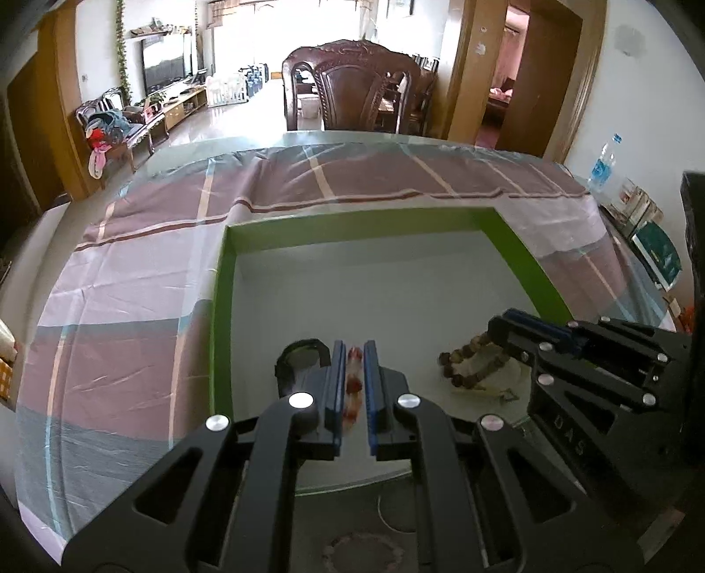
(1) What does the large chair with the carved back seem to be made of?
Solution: It seems to be made of dark, polished wood.
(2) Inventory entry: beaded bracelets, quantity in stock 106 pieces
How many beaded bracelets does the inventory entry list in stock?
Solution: The entry lists 106 pieces in stock.
(3) How much distance separates the camera from the glossy floor at (247, 115)? Answer in centimetres.
Solution: 293.5
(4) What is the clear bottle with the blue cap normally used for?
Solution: Holding drinking water
(5) How much distance separates the camera from the surface at (194, 113)? Answer in centimetres.
Solution: 319.0
(6) From the camera's point of view, is the plaid cloth at (146, 282) or the surface at (561, 266) farther away?
Solution: surface at (561, 266)
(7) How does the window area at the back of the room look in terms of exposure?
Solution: Very bright and overexposed
